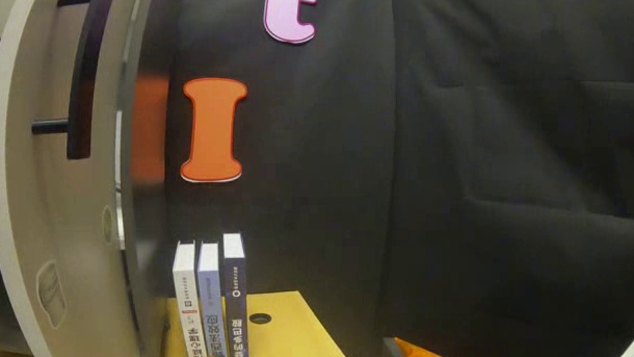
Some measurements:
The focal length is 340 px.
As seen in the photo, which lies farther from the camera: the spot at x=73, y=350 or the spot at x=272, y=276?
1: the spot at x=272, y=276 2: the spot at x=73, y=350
1
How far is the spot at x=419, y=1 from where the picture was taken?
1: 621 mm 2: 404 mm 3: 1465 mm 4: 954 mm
4
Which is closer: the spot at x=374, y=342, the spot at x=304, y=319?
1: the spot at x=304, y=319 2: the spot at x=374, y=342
1
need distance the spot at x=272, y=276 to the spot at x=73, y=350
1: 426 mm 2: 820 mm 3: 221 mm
2
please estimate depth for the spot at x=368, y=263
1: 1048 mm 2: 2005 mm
1
